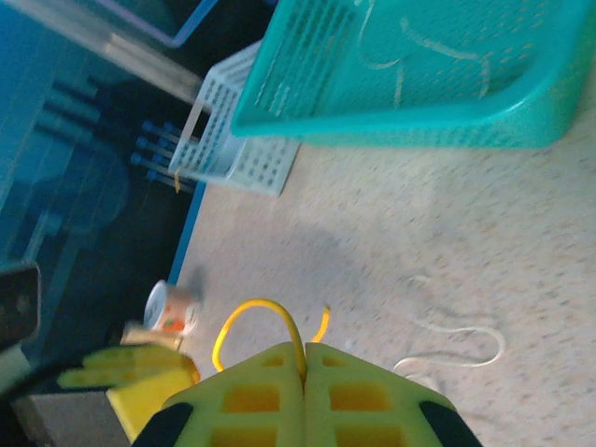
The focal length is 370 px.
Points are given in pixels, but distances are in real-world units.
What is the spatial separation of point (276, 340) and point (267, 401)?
0.345 meters

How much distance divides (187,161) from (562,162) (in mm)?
590

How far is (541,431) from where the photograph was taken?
0.199 m

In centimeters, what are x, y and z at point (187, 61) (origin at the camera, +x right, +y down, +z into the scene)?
(-22.5, -32.9, 74.3)

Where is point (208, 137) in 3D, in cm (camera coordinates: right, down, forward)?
(-17.1, -16.3, 70.1)

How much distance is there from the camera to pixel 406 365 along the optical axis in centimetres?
27.4

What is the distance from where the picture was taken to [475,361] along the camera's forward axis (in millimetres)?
237

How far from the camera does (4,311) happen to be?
0.590ft

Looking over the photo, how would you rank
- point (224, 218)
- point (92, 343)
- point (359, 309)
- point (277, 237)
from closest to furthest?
point (359, 309) < point (277, 237) < point (224, 218) < point (92, 343)

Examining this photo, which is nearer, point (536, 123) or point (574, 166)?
point (536, 123)

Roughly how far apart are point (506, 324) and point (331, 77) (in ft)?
1.164

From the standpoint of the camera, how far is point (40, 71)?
64.5 centimetres

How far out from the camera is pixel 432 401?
0.063m

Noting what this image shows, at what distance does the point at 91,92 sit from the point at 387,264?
663 millimetres

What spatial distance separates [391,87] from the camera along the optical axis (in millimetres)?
386

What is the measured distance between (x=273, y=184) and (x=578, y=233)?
33.9 centimetres

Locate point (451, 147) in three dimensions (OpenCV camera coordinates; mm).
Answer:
(127, -63, 301)

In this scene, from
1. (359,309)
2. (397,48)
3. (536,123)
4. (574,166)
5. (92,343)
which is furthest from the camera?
(92,343)

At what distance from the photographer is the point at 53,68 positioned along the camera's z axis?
65.6 centimetres

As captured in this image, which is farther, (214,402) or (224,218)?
(224,218)

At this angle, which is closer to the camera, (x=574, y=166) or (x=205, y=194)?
(x=574, y=166)

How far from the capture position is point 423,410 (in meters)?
0.060

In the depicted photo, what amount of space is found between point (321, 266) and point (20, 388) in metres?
0.265
